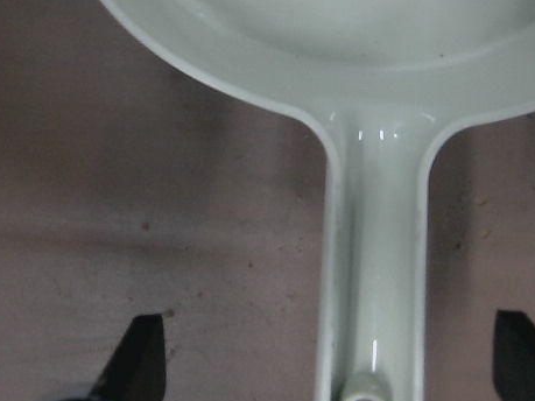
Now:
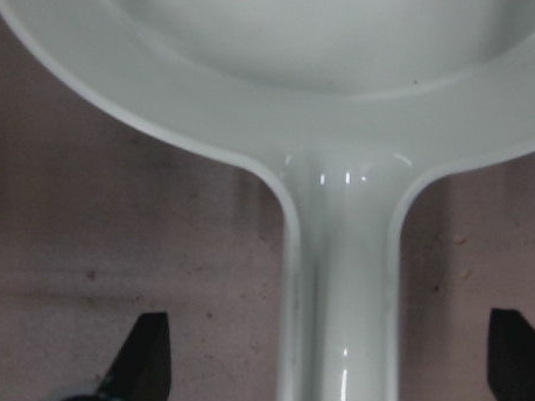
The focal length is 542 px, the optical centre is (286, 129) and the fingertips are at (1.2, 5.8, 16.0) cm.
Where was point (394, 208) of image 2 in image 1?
[421, 160]
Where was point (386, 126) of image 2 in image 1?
[415, 91]
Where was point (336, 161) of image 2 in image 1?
[371, 118]
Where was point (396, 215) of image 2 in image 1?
[423, 167]
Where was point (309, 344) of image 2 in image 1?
[345, 295]
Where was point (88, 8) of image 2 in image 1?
out of view
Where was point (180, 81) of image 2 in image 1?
[229, 51]
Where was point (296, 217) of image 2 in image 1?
[339, 166]
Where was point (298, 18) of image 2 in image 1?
out of view
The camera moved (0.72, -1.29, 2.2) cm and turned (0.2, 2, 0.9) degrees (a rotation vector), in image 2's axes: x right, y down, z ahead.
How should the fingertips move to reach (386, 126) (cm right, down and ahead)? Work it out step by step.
Match in image 1: (415, 91)
Lens distortion: small
Corrected for the turn = (415, 91) rotated by (-0.2, -2, -0.9) degrees = (395, 91)
Shift in y = 91 − 126 = -35 px
Pixels from centre = 91 − 129 = -38 px
Depth = (focal length × move down − pixels from centre × move ahead) / shift = (542 × (-1.29) − (-38) × 2.2) / (-35) = (-699.18 − (-83.6)) / (-35) = -615.58 / (-35) = 17.6 cm
Right of the camera = (x − centre x) × depth / focal length = (386 − 286) × 17.6 / 542 = 3.2 cm
Down from the camera = (y − centre y) × depth / focal length = (126 − 129) × 17.6 / 542 = -0.1 cm
Offset = (right, down, depth) − fingertips = (3.2, -0.1, 17.6) − (1.2, 5.8, 16.0) = (2.0, -5.9, 1.6) cm
Between the fingers? no
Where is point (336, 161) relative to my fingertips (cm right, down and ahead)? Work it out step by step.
Match in image 1: (371, 118)
Lens distortion: small
Corrected for the turn = (371, 118) rotated by (-0.2, -2, -0.9) degrees = (352, 119)
Shift in y = 119 − 161 = -42 px
Pixels from centre = 119 − 129 = -10 px
Depth = (focal length × move down − pixels from centre × move ahead) / shift = (542 × (-1.29) − (-10) × 2.2) / (-42) = (-699.18 − (-22)) / (-42) = -677.18 / (-42) = 16.1 cm
Right of the camera = (x − centre x) × depth / focal length = (336 − 286) × 16.1 / 542 = 1.5 cm
Down from the camera = (y − centre y) × depth / focal length = (161 − 129) × 16.1 / 542 = 1.0 cm
Offset = (right, down, depth) − fingertips = (1.5, 1.0, 16.1) − (1.2, 5.8, 16.0) = (0.3, -4.8, 0.1) cm
Between the fingers? no
